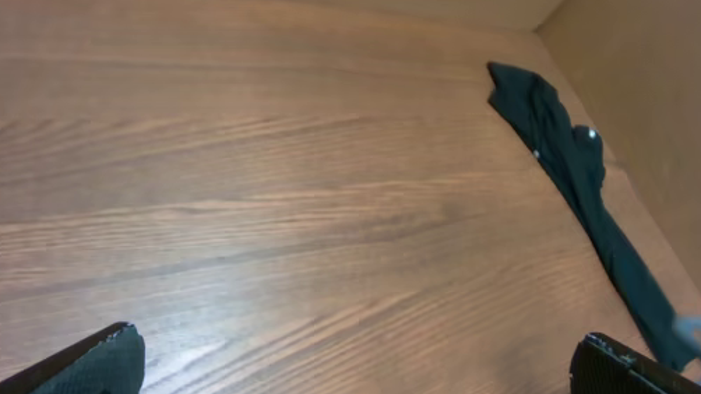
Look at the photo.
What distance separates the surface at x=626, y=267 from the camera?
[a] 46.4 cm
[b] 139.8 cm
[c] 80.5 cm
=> [c]
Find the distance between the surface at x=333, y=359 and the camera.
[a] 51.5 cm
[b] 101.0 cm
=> [a]
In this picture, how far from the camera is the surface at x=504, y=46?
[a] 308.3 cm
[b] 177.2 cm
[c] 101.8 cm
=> [c]
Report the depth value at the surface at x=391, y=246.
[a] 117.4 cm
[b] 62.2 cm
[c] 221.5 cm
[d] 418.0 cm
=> [b]
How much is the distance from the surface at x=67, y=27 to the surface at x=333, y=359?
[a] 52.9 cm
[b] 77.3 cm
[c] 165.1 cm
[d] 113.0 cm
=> [a]
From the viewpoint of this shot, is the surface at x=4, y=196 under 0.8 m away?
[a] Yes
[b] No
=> [a]
